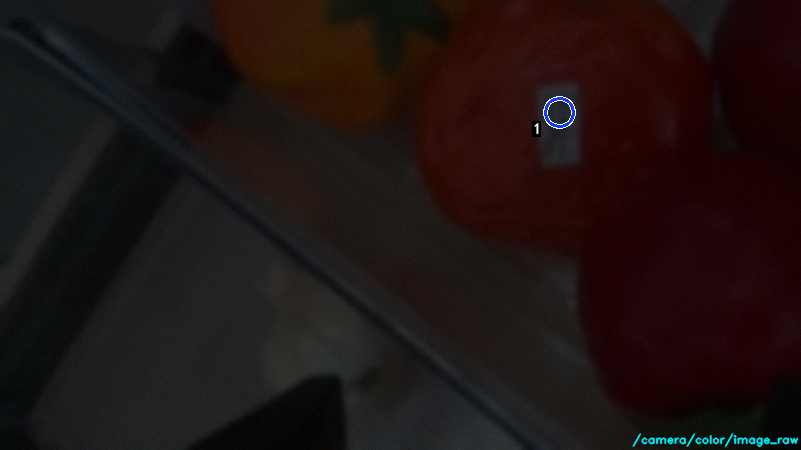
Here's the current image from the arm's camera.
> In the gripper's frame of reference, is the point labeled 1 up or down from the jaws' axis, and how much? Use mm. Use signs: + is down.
-26
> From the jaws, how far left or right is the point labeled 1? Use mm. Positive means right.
9
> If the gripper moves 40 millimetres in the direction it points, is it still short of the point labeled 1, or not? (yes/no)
yes
